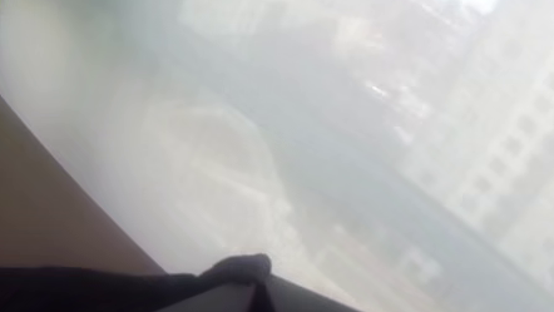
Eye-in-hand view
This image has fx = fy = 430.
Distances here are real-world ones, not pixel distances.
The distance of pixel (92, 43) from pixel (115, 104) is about 0.153 m.
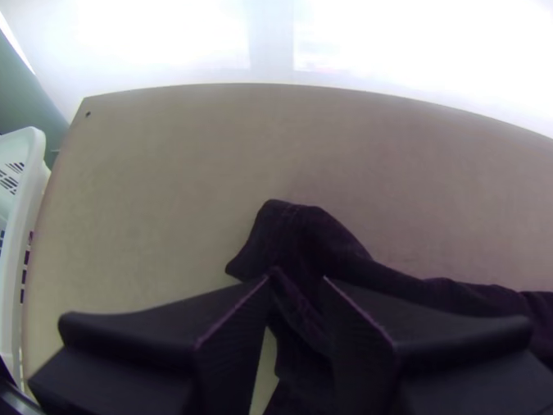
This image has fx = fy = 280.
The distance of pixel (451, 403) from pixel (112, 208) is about 0.234 m.
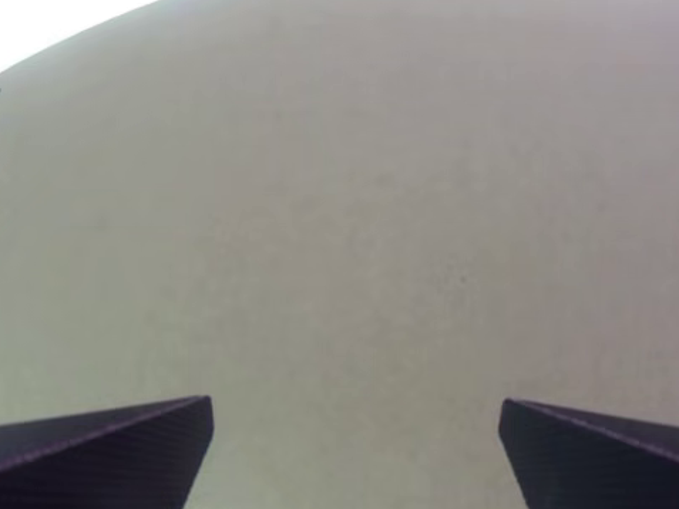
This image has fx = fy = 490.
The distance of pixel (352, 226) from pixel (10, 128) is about 0.322 m.
